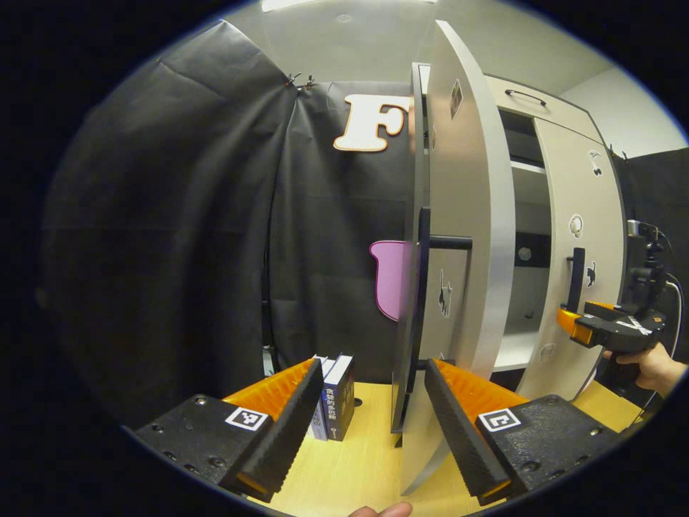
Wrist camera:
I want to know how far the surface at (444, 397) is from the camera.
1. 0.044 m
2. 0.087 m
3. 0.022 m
2.

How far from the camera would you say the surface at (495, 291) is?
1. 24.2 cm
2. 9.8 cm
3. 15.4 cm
2.

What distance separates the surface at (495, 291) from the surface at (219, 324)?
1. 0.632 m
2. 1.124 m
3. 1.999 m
1.

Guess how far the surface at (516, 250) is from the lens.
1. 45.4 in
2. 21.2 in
2.

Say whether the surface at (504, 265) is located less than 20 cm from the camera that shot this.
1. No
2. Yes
2.

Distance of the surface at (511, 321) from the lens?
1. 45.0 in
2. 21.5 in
2.

